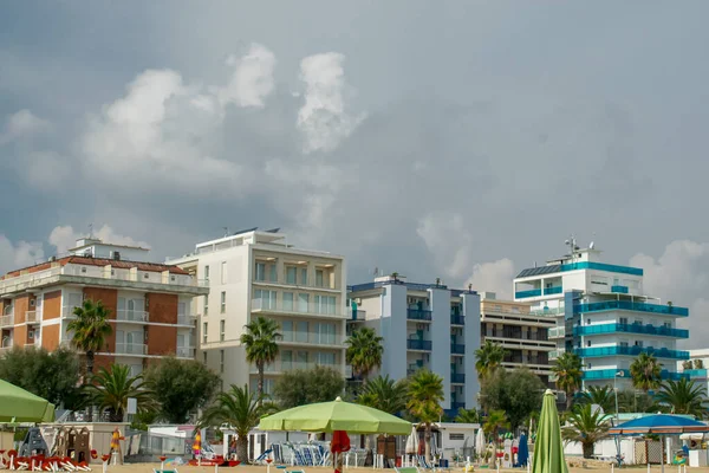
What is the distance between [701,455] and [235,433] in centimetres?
2900

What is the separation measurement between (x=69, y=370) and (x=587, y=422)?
3218 centimetres

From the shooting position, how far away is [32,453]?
44.7m

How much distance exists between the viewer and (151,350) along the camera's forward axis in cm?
7725

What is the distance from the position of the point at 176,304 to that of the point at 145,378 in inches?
334

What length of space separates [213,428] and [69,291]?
14.2 meters

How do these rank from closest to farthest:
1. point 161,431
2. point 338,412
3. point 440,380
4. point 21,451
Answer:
point 338,412
point 21,451
point 161,431
point 440,380

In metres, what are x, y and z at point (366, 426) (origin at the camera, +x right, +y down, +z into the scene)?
(0.25, 3.87, 21.88)

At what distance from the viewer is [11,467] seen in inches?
1497

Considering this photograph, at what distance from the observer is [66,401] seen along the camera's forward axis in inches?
2665

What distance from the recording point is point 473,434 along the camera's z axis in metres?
72.2

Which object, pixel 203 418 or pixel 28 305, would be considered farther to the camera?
pixel 28 305

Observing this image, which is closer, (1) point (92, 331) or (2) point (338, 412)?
(2) point (338, 412)

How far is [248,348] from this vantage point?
77.7m

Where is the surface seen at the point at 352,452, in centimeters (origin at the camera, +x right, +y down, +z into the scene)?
(-9, 1135, 5638)

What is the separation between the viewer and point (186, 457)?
55.2 metres

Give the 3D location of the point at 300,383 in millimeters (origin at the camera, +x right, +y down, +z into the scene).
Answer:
(-3914, 10709, 78000)

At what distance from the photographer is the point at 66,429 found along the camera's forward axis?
152 feet

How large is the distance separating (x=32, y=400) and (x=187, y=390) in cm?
5572

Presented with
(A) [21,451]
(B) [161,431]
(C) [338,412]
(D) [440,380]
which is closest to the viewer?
(C) [338,412]

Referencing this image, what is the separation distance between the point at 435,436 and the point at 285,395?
1254cm

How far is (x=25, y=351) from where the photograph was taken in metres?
68.3

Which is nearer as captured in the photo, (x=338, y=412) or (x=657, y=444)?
(x=338, y=412)
